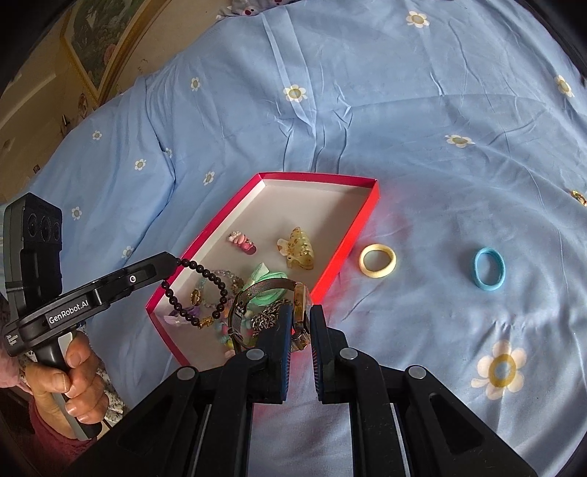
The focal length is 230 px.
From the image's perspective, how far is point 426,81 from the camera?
273 millimetres

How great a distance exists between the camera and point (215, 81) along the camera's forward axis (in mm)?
433

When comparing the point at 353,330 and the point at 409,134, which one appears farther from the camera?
the point at 409,134

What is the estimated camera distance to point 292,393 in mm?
156

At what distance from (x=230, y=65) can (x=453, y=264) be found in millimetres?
595

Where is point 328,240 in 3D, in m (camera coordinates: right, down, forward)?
(0.034, -0.013, 0.251)

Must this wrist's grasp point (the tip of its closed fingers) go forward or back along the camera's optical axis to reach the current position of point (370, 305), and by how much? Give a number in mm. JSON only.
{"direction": "forward", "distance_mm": 52}

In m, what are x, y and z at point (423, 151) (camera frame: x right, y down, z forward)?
(0.179, -0.142, 0.263)

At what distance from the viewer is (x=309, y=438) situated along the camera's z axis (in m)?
0.124

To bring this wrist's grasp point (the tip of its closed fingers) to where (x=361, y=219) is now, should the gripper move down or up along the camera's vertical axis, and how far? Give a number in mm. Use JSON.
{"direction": "up", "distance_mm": 71}

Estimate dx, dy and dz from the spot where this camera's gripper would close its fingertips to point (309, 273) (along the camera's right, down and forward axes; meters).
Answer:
(0.011, -0.014, 0.104)

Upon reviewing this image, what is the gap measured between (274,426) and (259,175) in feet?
1.177

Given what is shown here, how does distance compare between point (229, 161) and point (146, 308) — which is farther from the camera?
point (229, 161)

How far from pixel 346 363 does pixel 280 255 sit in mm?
199

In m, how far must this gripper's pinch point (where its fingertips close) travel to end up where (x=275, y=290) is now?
0.039

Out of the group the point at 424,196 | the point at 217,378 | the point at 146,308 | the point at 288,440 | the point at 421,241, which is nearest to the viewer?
the point at 217,378

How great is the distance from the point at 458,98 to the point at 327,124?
267 mm

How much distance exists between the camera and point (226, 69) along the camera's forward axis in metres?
0.399

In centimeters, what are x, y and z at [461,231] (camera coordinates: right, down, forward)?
(16.0, -2.0, 17.8)

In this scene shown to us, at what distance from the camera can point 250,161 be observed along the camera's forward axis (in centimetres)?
49.2

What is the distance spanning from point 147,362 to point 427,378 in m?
0.354

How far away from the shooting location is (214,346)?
0.712ft

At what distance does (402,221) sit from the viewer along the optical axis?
0.225 m

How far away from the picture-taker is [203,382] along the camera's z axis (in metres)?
0.065

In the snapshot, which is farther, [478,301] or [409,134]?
[409,134]

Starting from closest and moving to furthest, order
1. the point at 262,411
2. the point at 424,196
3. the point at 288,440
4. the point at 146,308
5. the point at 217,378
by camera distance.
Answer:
the point at 217,378 → the point at 288,440 → the point at 262,411 → the point at 424,196 → the point at 146,308

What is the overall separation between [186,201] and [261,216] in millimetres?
367
